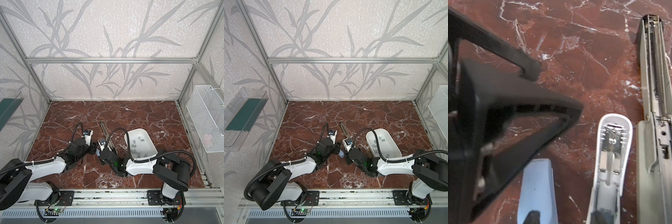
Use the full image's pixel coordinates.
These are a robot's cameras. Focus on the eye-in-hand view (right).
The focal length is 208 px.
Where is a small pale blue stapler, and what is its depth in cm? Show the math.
Position in the image: (538, 190)
Endpoints: (518, 207), (556, 203)
Size in pixels = sqrt((556 - 518)^2 + (207 - 203)^2) = 38 px
Real size: about 2.6 cm
Depth = focal length * real size / size in pixels = 208 * 2.6 / 38 = 14.2 cm
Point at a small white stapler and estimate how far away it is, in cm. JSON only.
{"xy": [610, 159], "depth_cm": 17.1}
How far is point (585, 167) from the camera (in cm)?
19.1
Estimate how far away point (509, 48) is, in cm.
14.1
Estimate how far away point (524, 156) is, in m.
0.109
